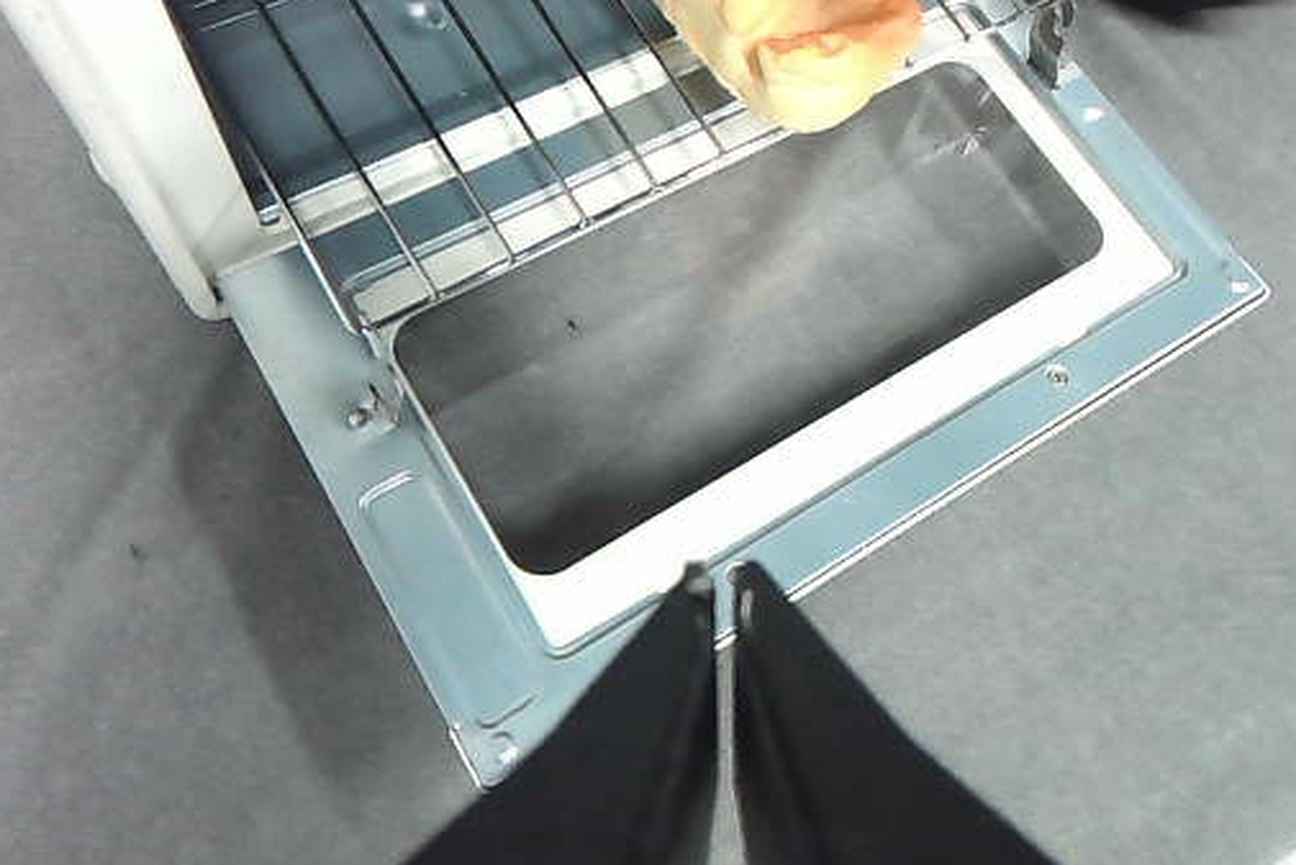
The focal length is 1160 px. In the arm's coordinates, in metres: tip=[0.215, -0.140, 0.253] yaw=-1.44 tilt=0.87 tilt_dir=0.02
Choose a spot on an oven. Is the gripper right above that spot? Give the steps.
Oven: pixel (591, 332)
Spot straight below the gripper: (635, 802)
Gap right in the image ≈ -0.019 m
Gap up in the image ≈ 0.145 m
Image right, in the arm's axes = (cos(yaw), sin(yaw)) = (cos(-1.44), sin(-1.44)) = (0.130, -0.991)
Image up, in the arm's axes = (-sin(yaw), cos(yaw)) = (0.991, 0.130)
Move = gap right × image right + gap up × image up = -0.019 × (0.130, -0.991) + 0.145 × (0.991, 0.130) = (0.141, 0.038) m
Goal = tip + move = (0.215, -0.140) + (0.141, 0.038) = (0.356, -0.102) m
Distance to move = √(0.141² + 0.038²) = 0.146 m
Lined up (within 0.02 m)? 0.146 ≥ 0.02, so no
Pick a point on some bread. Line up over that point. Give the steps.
Bread: pixel (796, 11)
Spot straight below the gripper: (635, 802)
Gap right in the image ≈ 0.032 m
Gap up in the image ≈ 0.182 m
Image right, in the arm's axes = (cos(yaw), sin(yaw)) = (cos(-1.44), sin(-1.44)) = (0.130, -0.991)
Image up, in the arm's axes = (-sin(yaw), cos(yaw)) = (0.991, 0.130)
Move = gap right × image right + gap up × image up = 0.032 × (0.130, -0.991) + 0.182 × (0.991, 0.130) = (0.185, -0.008) m
Goal = tip + move = (0.215, -0.140) + (0.185, -0.008) = (0.400, -0.148) m
Distance to move = √(0.185² + (-0.008)²) = 0.185 m
Lined up before the move (within 0.02 m)? 0.185 ≥ 0.02, so no
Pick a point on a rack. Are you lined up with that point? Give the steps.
Rack: pixel (442, 85)
Spot straight below the gripper: (635, 802)
Gap right in the image ≈ -0.073 m
Gap up in the image ≈ 0.220 m
Image right, in the arm's axes = (cos(yaw), sin(yaw)) = (cos(-1.44), sin(-1.44)) = (0.130, -0.991)
Image up, in the arm's axes = (-sin(yaw), cos(yaw)) = (0.991, 0.130)
Move = gap right × image right + gap up × image up = -0.073 × (0.130, -0.991) + 0.220 × (0.991, 0.130) = (0.209, 0.101) m
Goal = tip + move = (0.215, -0.140) + (0.209, 0.101) = (0.424, -0.039) m
Distance to move = √(0.209² + 0.101²) = 0.232 m
Lined up (within 0.02 m)? 0.232 ≥ 0.02, so no
